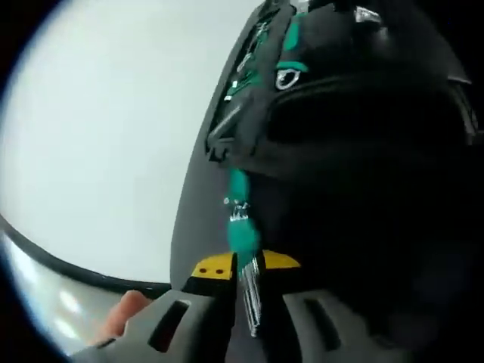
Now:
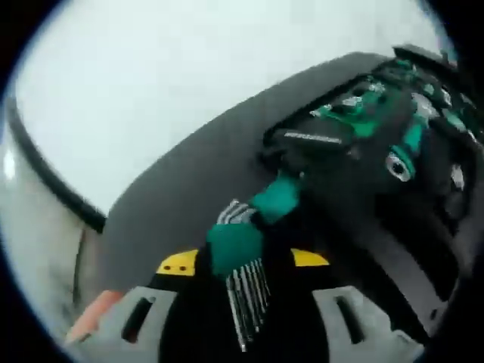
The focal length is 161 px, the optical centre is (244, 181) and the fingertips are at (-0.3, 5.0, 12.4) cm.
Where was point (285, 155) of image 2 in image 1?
[216, 149]
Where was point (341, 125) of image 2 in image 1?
[244, 88]
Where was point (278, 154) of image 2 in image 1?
[213, 152]
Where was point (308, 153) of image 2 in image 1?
[225, 135]
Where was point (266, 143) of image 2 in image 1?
[207, 151]
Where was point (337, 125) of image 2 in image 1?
[241, 91]
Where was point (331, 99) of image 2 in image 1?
[235, 74]
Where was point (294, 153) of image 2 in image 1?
[219, 144]
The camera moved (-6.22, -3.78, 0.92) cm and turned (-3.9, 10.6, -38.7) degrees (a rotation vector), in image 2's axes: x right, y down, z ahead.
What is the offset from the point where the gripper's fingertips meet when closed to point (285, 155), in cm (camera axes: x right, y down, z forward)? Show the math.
Match in image 1: (216, 149)
Lens distortion: small
Without the rotation = (216, 149) rotated by (3.9, -10.6, 38.7) degrees = (217, 116)
Shift in x = 217 - 285 = -68 px
Pixels from centre = 217 - 244 = -27 px
Depth = (focal length * move right - pixels from centre * move ahead) / shift = (161 * (-6.22) - (-27) * 0.92) / (-68) = (-1001.42 - (-24.84)) / (-68) = -976.58 / (-68) = 14.4 cm
Right of the camera = (x - centre x) * depth / focal length = (285 - 244) * 14.4 / 161 = 3.7 cm
Down from the camera = (y - centre y) * depth / focal length = (155 - 181) * 14.4 / 161 = -2.3 cm
From the fingertips = (right, down, depth) - fingertips = (3.7, -2.3, 14.4) - (-0.3, 5.0, 12.4) = (4.0, -7.3, 2.0) cm
Is that point where the fingertips would close? no
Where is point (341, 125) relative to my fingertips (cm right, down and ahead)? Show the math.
Match in image 1: (244, 88)
Lens distortion: too large to triangulate
Estimated depth ≈ 13.8 cm
Right of the camera ≈ 10.1 cm
Down from the camera ≈ -5.8 cm
From the fingertips = (right, down, depth) - fingertips = (10.1, -5.8, 13.8) - (-0.3, 5.0, 12.4) = (10.4, -10.8, 1.4) cm
Is that point where the fingertips would close? no
